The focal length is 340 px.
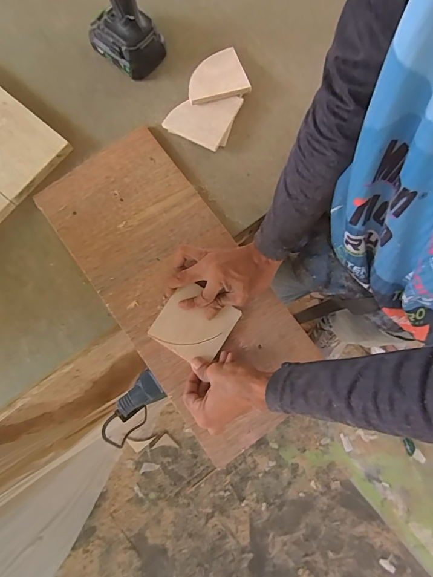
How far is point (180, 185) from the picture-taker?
0.541 meters

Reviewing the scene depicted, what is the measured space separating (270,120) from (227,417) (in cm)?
46.3

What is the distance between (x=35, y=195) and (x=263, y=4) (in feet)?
1.694

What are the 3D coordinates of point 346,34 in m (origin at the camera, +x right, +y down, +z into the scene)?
(0.118, -0.232, 0.313)

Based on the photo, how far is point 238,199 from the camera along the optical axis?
0.544m

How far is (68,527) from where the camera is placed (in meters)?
1.049

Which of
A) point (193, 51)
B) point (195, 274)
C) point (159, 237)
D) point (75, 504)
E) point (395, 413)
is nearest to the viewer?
point (395, 413)

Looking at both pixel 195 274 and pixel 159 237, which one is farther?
pixel 159 237

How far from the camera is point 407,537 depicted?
1127 millimetres

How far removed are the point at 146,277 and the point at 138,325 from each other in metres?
0.072

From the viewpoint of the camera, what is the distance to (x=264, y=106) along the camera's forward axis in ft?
1.849

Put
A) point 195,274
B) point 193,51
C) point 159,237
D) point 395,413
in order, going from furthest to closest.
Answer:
point 193,51 → point 159,237 → point 195,274 → point 395,413

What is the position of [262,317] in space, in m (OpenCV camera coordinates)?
(0.067, 0.043, 0.503)

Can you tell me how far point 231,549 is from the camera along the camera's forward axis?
3.605ft

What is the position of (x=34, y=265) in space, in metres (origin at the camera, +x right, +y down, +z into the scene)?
(-0.280, -0.036, 0.528)

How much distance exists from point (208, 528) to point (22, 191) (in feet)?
3.711

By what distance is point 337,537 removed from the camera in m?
1.120

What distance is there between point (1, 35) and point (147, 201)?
1.345 ft

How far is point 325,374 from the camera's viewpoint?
36.2cm

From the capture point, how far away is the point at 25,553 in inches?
37.89

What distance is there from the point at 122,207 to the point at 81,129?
0.533 ft

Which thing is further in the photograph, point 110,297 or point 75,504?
point 75,504
